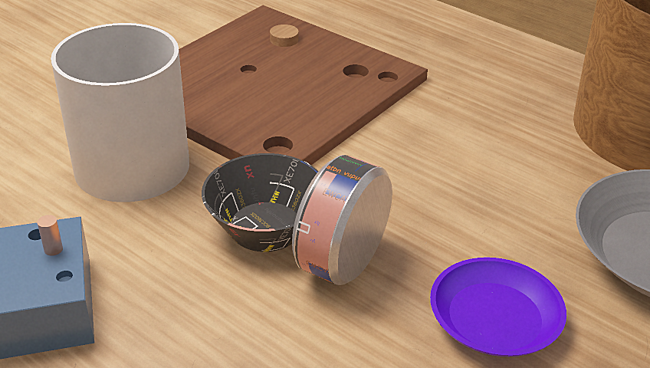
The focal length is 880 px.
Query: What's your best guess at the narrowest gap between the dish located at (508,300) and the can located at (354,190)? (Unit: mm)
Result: Roughly 51 millimetres.
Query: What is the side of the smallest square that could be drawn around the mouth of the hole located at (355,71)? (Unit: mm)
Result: Roughly 24 millimetres.
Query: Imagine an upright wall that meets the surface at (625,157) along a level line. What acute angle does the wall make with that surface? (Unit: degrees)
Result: Roughly 2 degrees.
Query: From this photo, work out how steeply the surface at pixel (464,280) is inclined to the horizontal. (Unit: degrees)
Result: Roughly 41 degrees.
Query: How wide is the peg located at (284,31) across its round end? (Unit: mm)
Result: Roughly 28 millimetres.
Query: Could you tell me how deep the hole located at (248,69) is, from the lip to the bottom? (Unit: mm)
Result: Roughly 6 millimetres.
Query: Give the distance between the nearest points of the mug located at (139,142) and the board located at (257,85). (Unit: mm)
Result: Roughly 11 millimetres.
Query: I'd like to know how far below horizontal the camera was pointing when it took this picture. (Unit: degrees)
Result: Roughly 38 degrees.
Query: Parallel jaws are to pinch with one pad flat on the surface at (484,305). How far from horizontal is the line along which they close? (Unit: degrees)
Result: Roughly 90 degrees.
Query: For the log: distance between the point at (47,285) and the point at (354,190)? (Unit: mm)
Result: Roughly 202 millimetres.
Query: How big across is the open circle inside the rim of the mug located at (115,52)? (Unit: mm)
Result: Roughly 86 millimetres.
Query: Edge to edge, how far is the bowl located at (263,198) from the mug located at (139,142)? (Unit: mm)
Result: Roughly 43 millimetres.
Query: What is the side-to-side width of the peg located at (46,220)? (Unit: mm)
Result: Roughly 12 millimetres.
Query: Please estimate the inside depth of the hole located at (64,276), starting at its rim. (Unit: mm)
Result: Roughly 5 millimetres.
